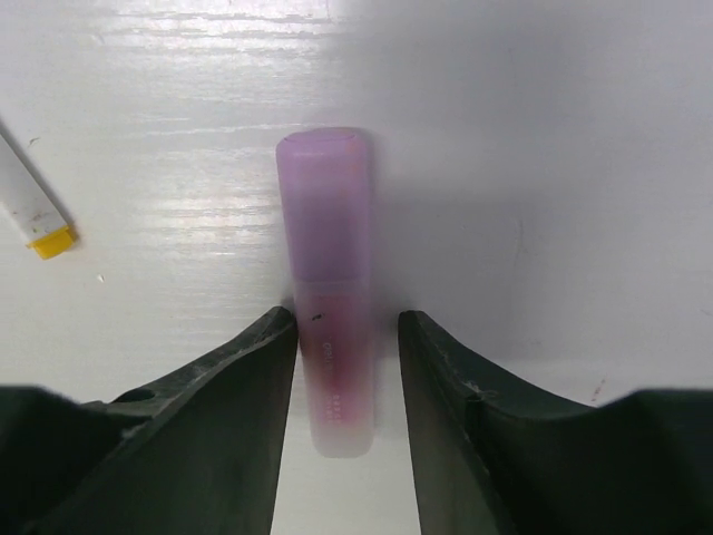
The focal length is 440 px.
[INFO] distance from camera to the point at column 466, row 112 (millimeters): 122
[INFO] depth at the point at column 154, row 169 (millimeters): 132
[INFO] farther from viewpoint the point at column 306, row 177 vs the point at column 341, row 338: point at column 341, row 338
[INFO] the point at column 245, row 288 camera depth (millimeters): 148
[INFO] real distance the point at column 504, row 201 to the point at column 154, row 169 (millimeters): 107
